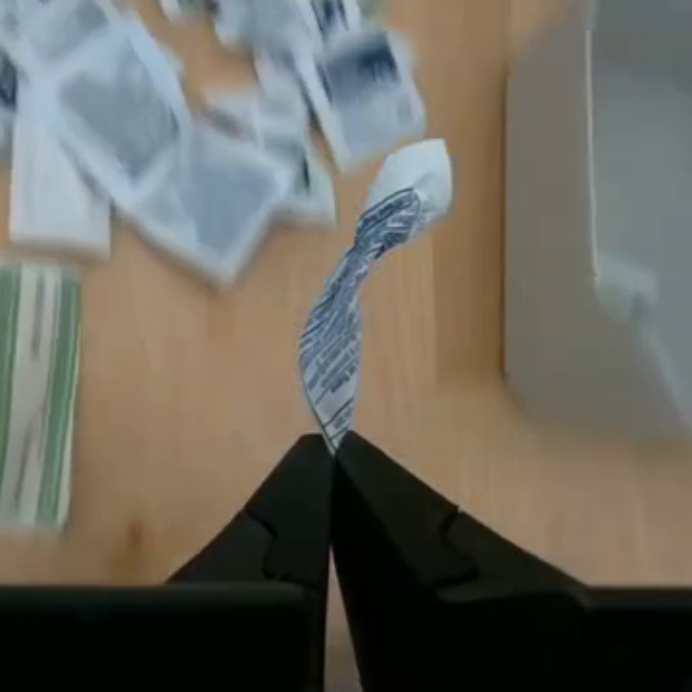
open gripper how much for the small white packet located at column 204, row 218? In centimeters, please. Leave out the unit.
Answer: 4.0
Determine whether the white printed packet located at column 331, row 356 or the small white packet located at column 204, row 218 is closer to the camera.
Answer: white printed packet
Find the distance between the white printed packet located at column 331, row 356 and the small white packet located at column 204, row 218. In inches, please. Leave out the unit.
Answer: 4.6
